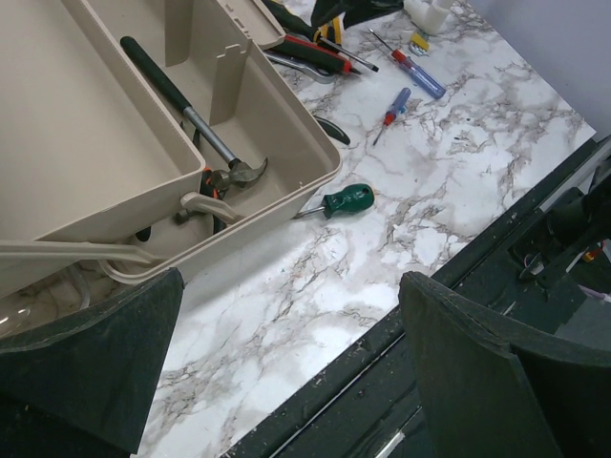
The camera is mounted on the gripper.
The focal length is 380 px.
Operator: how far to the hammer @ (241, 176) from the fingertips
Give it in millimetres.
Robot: 252 millimetres.
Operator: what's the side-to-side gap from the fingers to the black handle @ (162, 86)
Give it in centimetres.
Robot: Roughly 15.9 centimetres to the left for the black handle @ (162, 86).
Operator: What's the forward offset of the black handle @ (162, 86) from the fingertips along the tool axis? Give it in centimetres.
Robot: Still 31.8 centimetres.
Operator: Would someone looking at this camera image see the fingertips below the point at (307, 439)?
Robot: No.
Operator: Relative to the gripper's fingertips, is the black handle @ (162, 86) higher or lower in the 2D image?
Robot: The black handle @ (162, 86) is higher in the 2D image.
